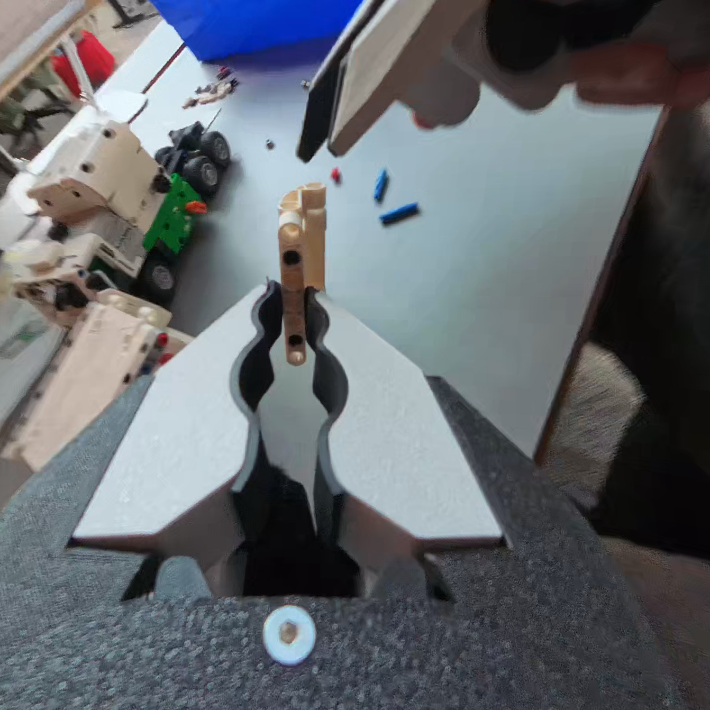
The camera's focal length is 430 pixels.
I want to know how far the point at (606, 58) is from the camera. (Unit: metres)
Looks like 0.153 m.
So how far away from us is the grey table located at (503, 270) in this picture (metres)?
0.220 m or so.
The point at (18, 352) or the point at (540, 527): which one is nearer the camera?
Should be the point at (540, 527).
What's the depth of the point at (48, 683) in this frame (metres)?
Roughly 0.043 m.
What is the true 3D distance from the point at (48, 683) to the grey table located at (503, 270) (metres)?
0.219 m or so.
